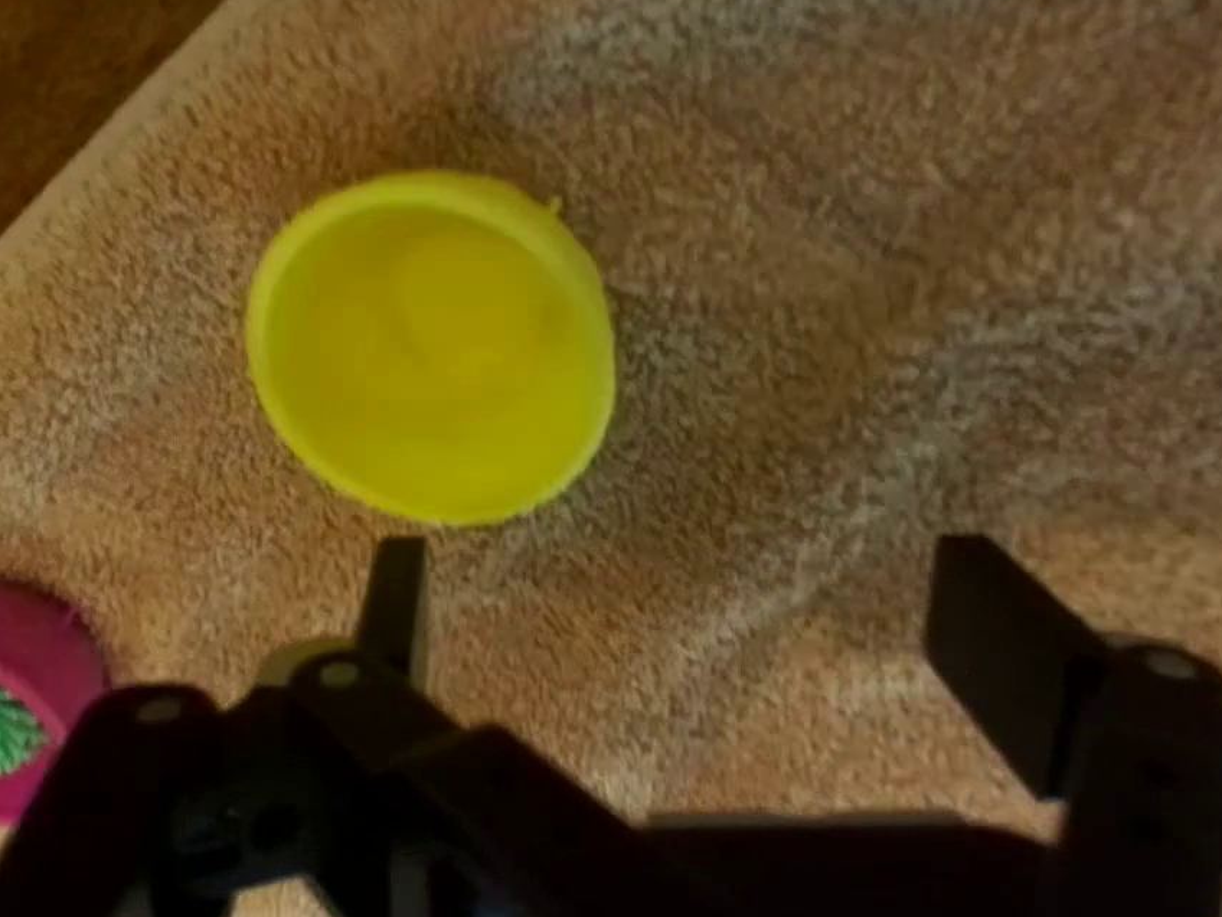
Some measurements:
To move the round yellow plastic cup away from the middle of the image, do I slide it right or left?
left
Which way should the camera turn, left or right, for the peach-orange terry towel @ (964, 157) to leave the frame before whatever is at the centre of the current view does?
left
